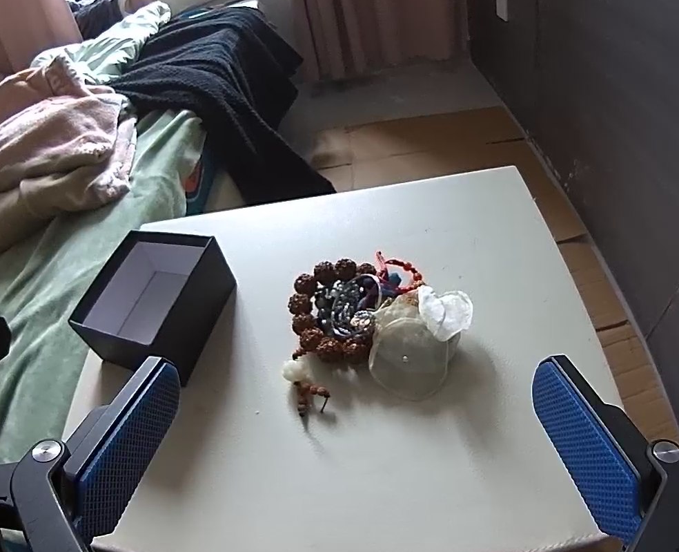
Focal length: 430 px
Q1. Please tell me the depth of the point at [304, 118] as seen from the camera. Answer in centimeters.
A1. 149.4

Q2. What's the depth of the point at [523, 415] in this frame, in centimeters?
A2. 24.8

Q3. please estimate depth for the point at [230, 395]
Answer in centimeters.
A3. 30.5

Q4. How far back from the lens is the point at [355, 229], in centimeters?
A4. 39.9

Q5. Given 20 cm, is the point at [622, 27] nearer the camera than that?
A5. no

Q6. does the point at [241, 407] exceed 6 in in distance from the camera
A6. yes

